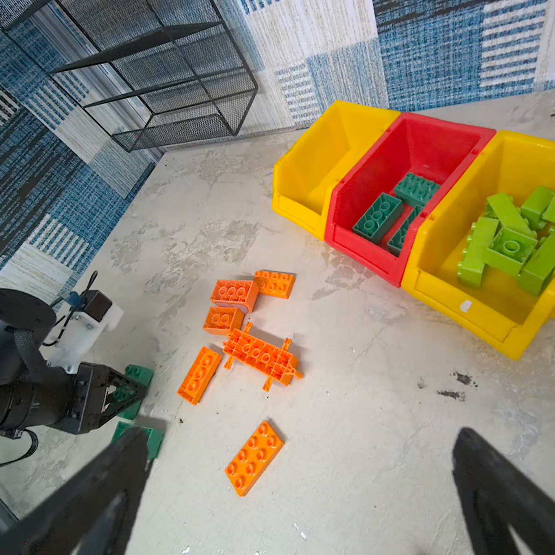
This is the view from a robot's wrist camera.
**Would turning the camera left swing it away from or toward the red container at (430, 147)?
[a] away from [b] toward**
a

**If the robot turned its wrist camera as little as possible so that the red container at (430, 147) ended up dead centre, would it turn right or left?
[a] right [b] left**
a

**Would lifting the yellow container at (519, 163) straight up in the picture leave it on the right side of the image?
[a] no [b] yes**
b

